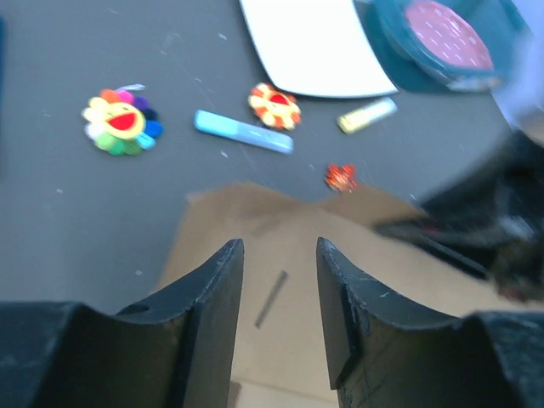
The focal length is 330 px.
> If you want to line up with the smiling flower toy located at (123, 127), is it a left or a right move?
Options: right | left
left
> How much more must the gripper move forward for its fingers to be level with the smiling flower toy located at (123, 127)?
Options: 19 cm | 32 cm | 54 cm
19 cm
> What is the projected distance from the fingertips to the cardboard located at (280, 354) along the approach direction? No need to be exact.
1 cm.
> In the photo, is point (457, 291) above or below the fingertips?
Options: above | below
below
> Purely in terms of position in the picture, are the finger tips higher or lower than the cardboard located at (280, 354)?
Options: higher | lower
higher
